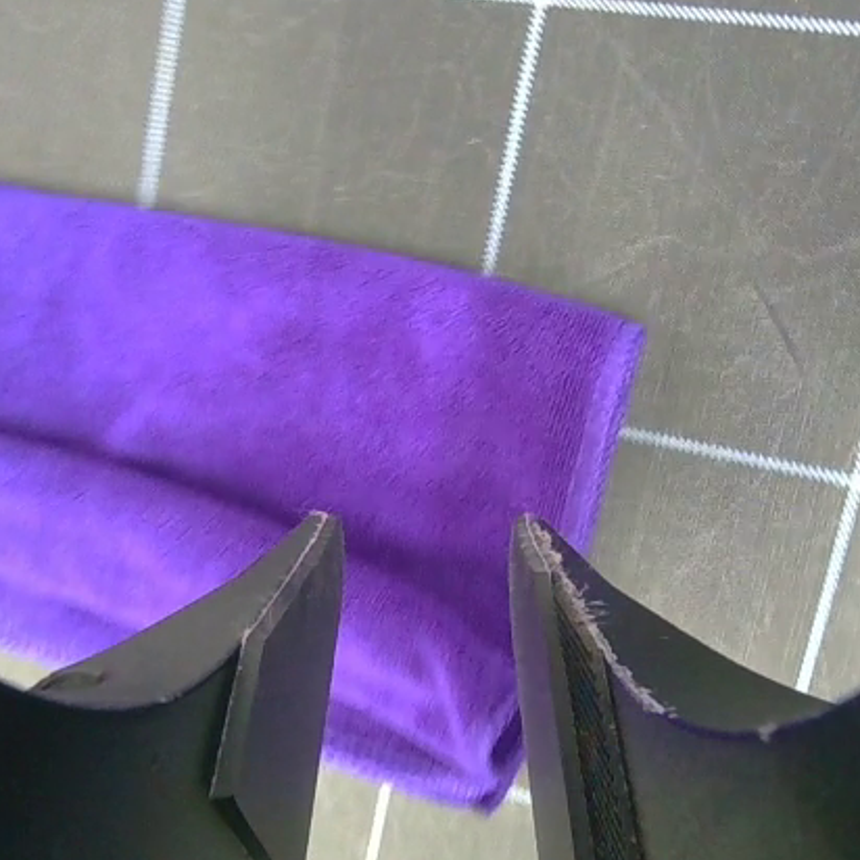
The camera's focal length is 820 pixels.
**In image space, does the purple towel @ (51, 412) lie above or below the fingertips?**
above

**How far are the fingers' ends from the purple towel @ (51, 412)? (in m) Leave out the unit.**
0.150

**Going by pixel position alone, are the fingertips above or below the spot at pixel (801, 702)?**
above

